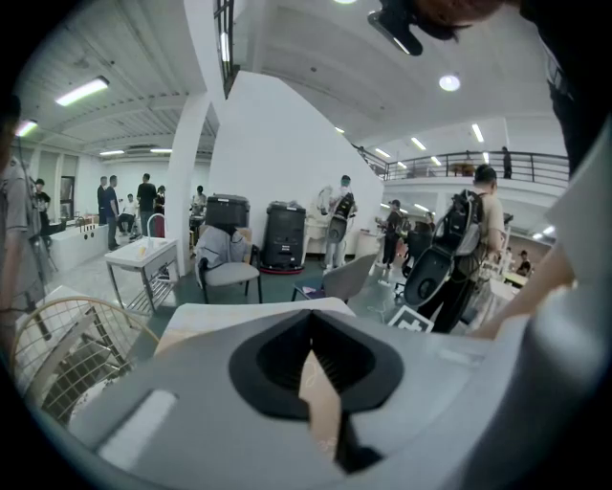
Prompt: If you measured straight from the point at (x=316, y=191) to the point at (x=401, y=119) with a ruler, what would you get?
a) 6.1 m
b) 10.4 m
Response: a

Prompt: how far away is the point at (x=180, y=167) from the point at (x=393, y=306)
a) 3.2 m
b) 2.0 m
Response: a

Prompt: I'm trying to tell which is farther from the camera, the point at (x=347, y=151) or the point at (x=231, y=268).
a) the point at (x=347, y=151)
b) the point at (x=231, y=268)
Response: a

